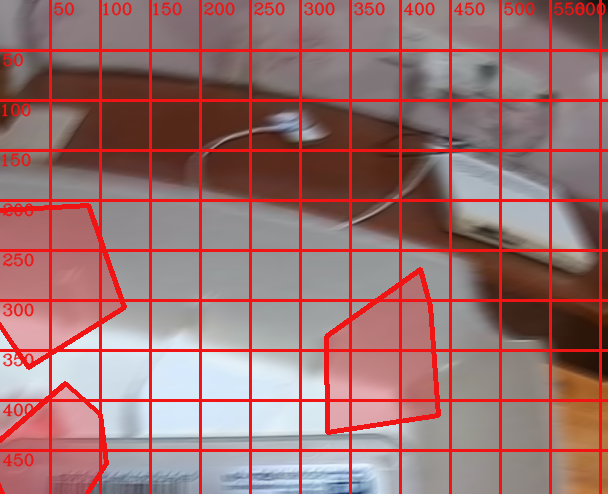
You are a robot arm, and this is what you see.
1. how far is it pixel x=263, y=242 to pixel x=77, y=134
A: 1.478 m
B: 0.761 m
B
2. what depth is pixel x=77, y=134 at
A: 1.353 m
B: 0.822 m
B
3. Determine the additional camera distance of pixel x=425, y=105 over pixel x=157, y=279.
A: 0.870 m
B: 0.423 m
A
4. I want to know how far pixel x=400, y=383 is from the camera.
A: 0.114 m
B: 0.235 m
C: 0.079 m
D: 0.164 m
B
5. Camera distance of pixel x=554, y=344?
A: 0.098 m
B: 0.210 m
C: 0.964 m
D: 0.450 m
C
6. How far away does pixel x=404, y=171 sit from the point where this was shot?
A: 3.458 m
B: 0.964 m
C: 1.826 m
B
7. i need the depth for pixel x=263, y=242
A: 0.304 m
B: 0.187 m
B
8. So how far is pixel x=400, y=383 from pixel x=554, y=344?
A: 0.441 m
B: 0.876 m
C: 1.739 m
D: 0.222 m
B
